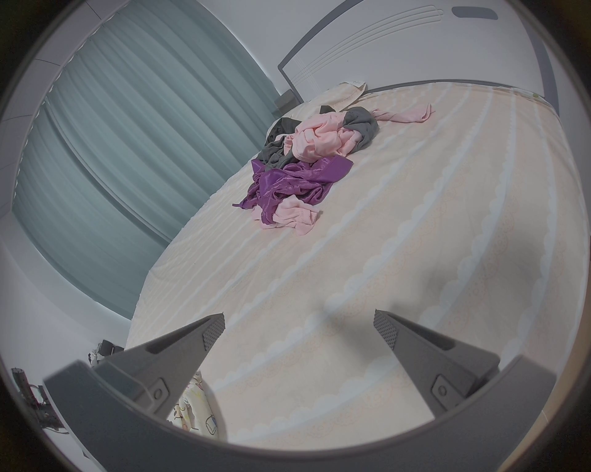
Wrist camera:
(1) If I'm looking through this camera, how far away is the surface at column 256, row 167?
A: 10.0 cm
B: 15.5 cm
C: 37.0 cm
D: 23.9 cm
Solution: C
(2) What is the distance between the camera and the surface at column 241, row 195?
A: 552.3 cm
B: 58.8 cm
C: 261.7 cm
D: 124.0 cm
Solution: B
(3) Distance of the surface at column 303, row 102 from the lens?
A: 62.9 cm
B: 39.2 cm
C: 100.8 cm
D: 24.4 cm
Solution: C
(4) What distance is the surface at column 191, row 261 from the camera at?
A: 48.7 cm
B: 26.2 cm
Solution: A
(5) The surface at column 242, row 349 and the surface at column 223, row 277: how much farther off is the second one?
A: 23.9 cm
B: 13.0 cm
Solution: B
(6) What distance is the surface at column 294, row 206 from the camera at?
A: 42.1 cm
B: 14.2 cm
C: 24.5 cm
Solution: C
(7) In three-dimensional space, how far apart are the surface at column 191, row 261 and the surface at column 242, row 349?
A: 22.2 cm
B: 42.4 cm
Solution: B
